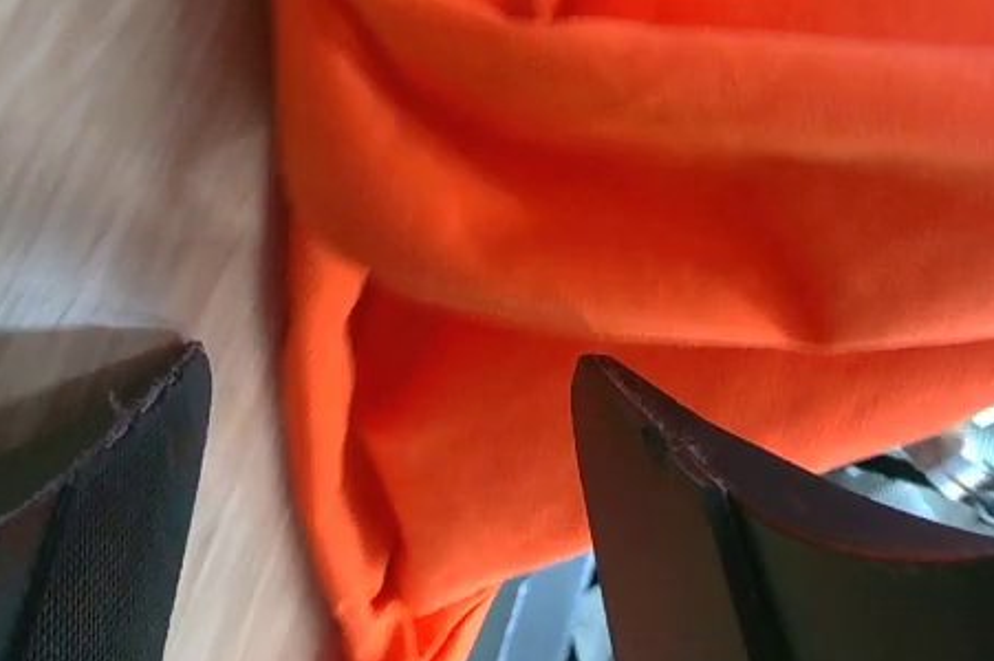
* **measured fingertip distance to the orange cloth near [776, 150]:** 6.9 centimetres
